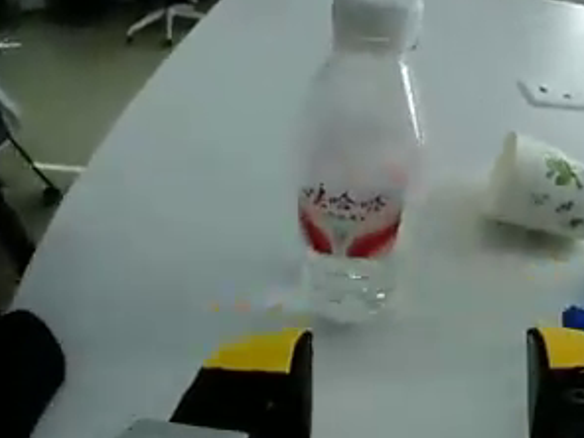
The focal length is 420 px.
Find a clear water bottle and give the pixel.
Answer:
[356,168]

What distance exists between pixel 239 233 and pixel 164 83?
238 millimetres

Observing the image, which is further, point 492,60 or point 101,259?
point 492,60

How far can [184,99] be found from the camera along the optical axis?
0.406 meters

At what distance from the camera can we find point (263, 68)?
45.2 cm

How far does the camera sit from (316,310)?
0.237 meters

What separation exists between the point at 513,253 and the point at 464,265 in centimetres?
3.9

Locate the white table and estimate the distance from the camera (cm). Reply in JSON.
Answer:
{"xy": [221, 135], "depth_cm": 36.1}

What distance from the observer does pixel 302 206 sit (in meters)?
0.178

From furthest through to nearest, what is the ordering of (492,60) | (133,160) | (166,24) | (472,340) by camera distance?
(166,24), (492,60), (133,160), (472,340)

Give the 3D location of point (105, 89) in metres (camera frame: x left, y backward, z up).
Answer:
(1.021, -1.972, 0.604)

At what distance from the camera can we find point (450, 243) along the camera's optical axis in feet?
0.871

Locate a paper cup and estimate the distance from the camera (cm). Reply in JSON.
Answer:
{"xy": [549, 188], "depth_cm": 22.8}

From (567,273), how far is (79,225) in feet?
1.144

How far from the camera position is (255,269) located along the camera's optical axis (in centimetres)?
26.1

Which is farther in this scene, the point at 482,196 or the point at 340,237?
the point at 482,196

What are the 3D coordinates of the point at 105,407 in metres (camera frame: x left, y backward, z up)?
(0.109, -0.196, -0.103)

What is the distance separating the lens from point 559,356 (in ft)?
0.266

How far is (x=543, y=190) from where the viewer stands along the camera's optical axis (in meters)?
0.229

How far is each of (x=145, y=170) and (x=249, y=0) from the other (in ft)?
1.458
